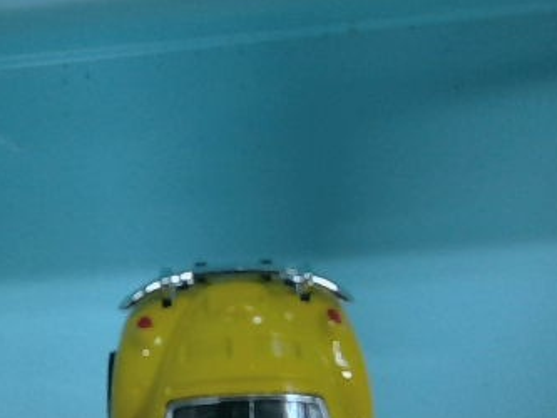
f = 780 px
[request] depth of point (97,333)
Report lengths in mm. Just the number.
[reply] 217
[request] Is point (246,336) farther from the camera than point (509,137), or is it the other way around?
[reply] point (509,137)
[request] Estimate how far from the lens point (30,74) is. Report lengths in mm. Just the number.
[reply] 199
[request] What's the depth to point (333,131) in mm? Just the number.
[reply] 207
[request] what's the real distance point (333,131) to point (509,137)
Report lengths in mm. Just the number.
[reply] 45
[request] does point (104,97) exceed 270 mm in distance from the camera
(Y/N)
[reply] N.
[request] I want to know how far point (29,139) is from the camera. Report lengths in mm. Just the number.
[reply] 203
